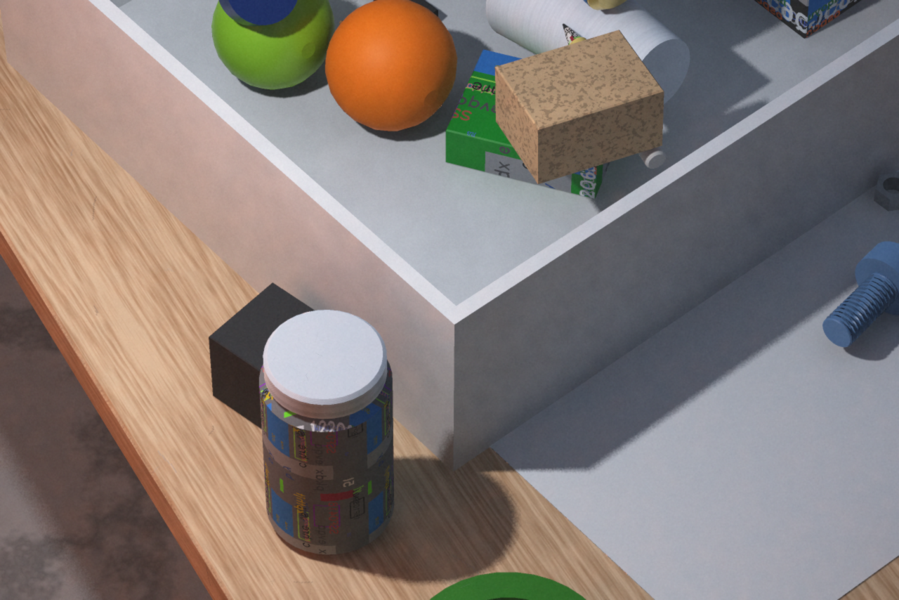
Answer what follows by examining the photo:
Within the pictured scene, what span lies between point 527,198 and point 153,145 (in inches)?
8.37

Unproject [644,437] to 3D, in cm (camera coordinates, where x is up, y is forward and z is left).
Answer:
(-7.3, 187.2, -10.4)

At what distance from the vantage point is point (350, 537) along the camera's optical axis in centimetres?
180.6

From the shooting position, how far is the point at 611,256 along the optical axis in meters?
1.834

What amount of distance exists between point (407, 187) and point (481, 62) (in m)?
0.088

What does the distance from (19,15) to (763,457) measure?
501 mm

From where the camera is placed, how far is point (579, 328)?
1858 millimetres

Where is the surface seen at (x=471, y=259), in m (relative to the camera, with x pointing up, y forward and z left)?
(0.022, 1.952, -0.012)

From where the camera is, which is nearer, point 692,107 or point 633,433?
point 633,433

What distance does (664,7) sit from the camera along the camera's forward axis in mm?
2083

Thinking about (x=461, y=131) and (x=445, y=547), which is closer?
(x=445, y=547)

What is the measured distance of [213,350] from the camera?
6.097ft

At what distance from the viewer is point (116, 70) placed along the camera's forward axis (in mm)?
1936

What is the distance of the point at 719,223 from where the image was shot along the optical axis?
189.3cm

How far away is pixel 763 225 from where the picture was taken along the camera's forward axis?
1.929 meters

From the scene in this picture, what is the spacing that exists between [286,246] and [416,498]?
0.505 feet

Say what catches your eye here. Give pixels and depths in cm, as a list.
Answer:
- jar (327, 432): 173.8 cm
- bolt (867, 296): 190.2 cm
